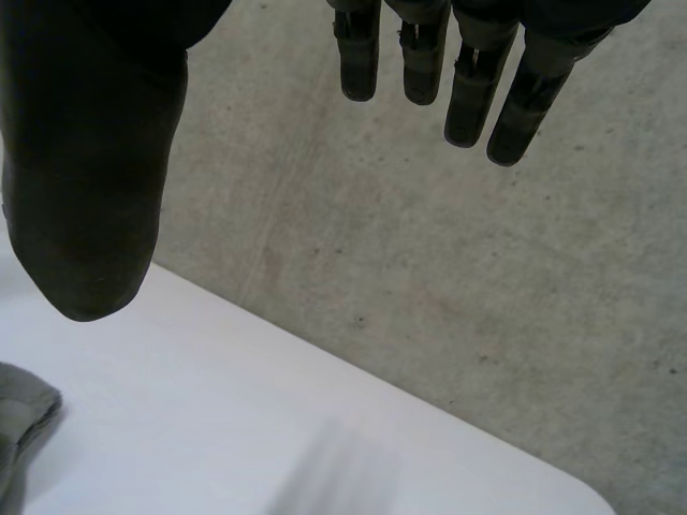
Of pixel <332, 248> and pixel <590, 222>, the more remote from the camera is pixel <332, 248>.
Of pixel <541, 134> and pixel <373, 324>, the more remote from the camera is pixel <373, 324>.
The picture puts pixel <500, 436> at a depth of 0.658 m.
